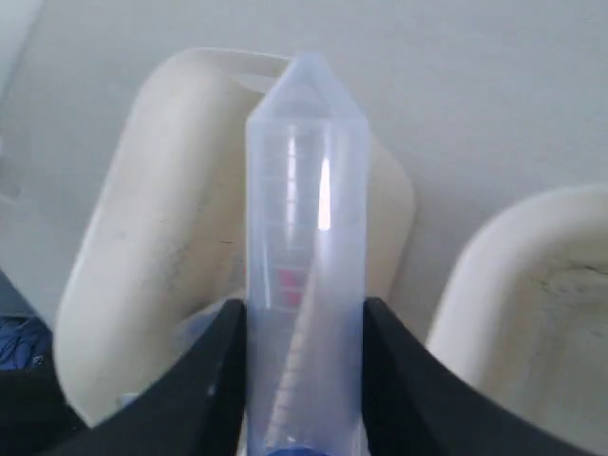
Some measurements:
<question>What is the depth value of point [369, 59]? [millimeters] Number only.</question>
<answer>393</answer>
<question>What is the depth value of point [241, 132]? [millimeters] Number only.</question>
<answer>412</answer>
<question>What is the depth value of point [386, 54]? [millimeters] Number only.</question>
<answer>386</answer>
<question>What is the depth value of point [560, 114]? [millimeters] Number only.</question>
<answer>311</answer>
